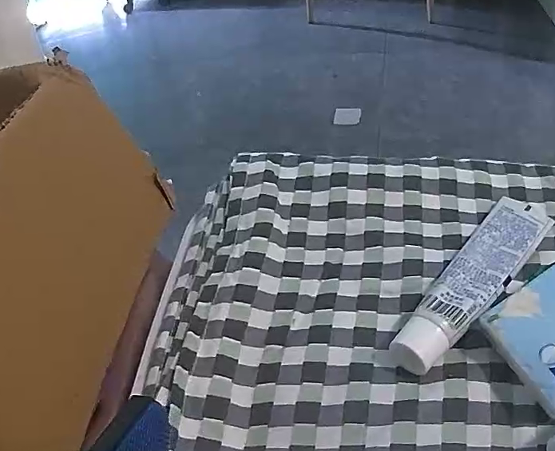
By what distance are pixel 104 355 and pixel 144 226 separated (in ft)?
0.241

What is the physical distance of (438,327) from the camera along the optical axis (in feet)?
0.619

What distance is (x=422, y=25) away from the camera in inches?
63.62

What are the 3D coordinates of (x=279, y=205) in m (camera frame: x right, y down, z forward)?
(0.001, -0.011, 0.264)

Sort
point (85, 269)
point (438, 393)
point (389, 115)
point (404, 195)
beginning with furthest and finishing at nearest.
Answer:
1. point (389, 115)
2. point (404, 195)
3. point (85, 269)
4. point (438, 393)

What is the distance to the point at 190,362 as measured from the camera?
0.673 ft

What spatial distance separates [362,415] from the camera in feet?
0.595

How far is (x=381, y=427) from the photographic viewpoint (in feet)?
0.578

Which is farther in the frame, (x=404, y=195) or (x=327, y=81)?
(x=327, y=81)

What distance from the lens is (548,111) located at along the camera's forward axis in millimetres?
1152

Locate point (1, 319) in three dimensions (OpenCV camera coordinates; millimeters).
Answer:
(-110, 34, 170)

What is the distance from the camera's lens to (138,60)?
1797mm

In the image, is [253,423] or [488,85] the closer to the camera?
[253,423]

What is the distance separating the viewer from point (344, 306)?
0.221m

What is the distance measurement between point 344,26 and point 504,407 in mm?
1715

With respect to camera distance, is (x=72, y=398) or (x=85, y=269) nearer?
(x=72, y=398)

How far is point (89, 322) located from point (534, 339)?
188 mm

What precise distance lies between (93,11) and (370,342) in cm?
290.0

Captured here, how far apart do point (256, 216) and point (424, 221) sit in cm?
8.7

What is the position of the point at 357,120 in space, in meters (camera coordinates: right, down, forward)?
(0.197, -0.270, 1.224)

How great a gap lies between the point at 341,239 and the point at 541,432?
134 mm

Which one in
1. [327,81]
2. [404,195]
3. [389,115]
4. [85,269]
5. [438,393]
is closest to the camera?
[438,393]

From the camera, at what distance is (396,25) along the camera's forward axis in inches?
64.20
